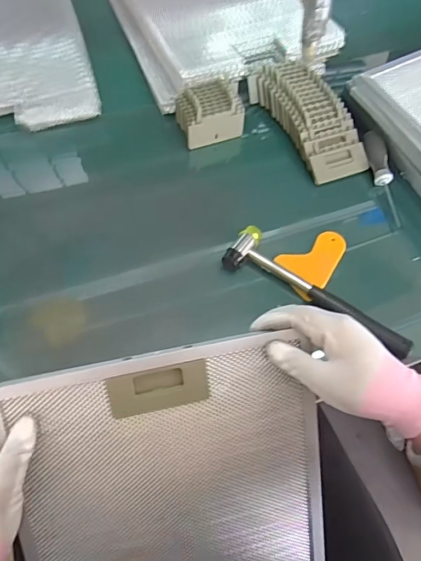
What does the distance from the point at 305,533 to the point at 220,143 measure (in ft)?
1.691

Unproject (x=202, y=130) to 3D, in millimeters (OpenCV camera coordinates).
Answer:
(-12, -212, 603)

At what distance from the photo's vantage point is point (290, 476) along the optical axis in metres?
0.421

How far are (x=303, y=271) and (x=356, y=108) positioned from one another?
290 millimetres

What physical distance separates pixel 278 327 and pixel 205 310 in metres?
0.752

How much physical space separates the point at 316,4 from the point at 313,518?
0.439 meters

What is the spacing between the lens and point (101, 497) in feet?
1.325

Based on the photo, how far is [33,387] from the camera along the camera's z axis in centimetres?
34.5

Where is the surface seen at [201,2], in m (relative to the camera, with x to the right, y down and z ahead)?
(-0.016, -0.469, 0.725)

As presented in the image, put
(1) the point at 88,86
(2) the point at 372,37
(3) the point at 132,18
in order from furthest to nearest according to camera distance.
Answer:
(2) the point at 372,37 > (3) the point at 132,18 > (1) the point at 88,86

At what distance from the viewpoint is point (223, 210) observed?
109.9 cm

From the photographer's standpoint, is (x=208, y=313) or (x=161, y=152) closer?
(x=161, y=152)

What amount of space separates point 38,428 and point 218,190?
32.58 inches

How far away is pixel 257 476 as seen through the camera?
16.83 inches

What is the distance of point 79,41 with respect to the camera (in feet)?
2.073

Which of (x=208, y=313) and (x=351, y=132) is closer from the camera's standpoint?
(x=351, y=132)

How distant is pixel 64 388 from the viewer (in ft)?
1.148

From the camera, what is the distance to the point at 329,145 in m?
0.611

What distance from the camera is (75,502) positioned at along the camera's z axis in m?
0.392

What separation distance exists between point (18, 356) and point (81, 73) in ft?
2.087

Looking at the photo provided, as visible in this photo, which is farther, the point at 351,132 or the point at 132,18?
the point at 132,18

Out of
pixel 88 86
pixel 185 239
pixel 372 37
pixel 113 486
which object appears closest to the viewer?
pixel 113 486

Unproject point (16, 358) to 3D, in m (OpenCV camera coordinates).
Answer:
(-0.442, 0.178, 0.958)
